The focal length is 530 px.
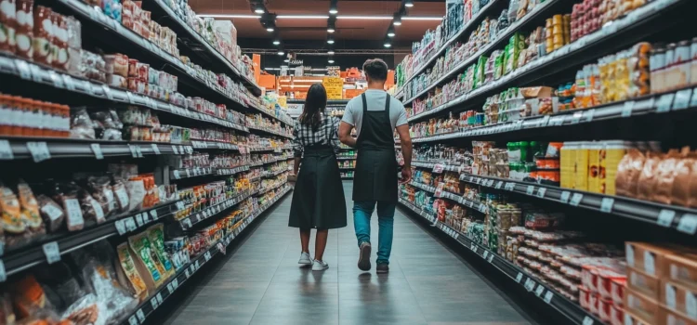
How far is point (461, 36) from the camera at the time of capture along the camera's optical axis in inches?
221

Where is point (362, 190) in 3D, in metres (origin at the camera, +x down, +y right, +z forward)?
(0.23, 0.11, 4.20)

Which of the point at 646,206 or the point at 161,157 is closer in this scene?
the point at 646,206

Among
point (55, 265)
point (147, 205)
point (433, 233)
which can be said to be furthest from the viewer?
point (433, 233)

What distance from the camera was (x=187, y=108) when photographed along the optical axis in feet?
13.0

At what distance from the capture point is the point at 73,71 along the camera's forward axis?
221 cm

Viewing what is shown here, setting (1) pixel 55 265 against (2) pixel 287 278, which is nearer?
(1) pixel 55 265

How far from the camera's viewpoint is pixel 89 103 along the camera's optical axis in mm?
2938

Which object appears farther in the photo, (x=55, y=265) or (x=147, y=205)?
(x=147, y=205)

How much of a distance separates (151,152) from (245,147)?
3.49 m

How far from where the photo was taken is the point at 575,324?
232 centimetres

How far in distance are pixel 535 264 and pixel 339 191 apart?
6.22 ft

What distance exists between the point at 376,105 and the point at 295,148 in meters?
0.87

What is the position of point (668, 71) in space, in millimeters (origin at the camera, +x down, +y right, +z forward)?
(-327, 1145, 1892)

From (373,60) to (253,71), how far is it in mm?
4121

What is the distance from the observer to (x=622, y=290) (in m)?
2.08

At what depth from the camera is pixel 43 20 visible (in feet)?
6.57

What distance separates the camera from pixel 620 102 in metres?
2.17

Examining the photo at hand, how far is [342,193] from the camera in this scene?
14.8 ft

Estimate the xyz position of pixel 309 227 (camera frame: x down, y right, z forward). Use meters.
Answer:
(0.55, -0.33, 4.47)

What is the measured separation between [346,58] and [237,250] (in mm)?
18298

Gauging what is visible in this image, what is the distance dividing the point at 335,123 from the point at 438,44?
105 inches

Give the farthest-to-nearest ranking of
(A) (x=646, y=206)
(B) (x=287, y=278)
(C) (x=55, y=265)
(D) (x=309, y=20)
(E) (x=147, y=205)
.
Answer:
1. (D) (x=309, y=20)
2. (B) (x=287, y=278)
3. (E) (x=147, y=205)
4. (C) (x=55, y=265)
5. (A) (x=646, y=206)
